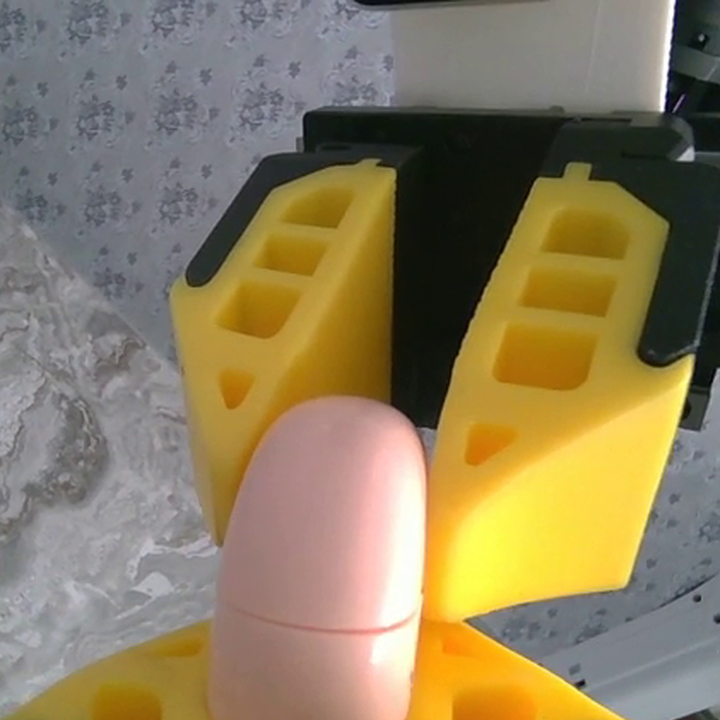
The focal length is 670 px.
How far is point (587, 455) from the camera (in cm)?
7.2
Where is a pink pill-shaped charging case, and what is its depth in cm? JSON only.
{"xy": [315, 625], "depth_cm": 5.8}
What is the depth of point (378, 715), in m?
0.059
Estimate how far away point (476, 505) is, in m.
0.068
